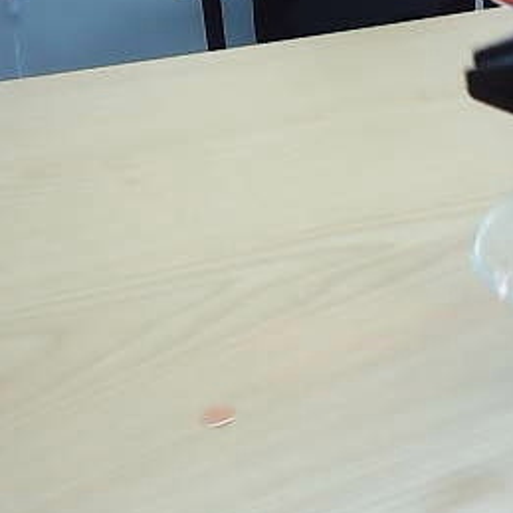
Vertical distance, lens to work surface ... 0.227 m
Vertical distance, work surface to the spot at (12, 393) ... 0.000 m
